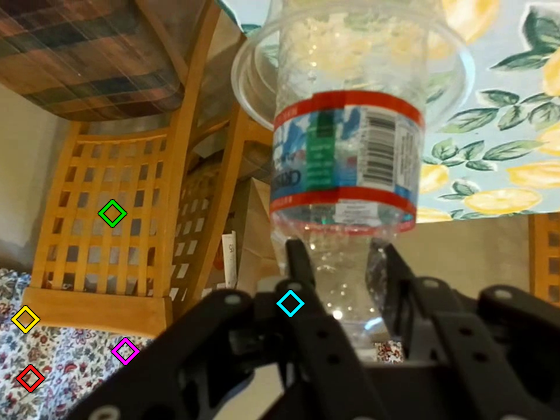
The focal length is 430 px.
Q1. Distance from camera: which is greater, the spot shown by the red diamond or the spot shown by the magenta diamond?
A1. The spot shown by the magenta diamond

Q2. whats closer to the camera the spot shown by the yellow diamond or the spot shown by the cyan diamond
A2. The spot shown by the cyan diamond

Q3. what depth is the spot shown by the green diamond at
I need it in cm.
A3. Around 98.8 centimetres

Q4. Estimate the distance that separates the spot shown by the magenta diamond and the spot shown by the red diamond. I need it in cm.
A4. Around 27.9 centimetres

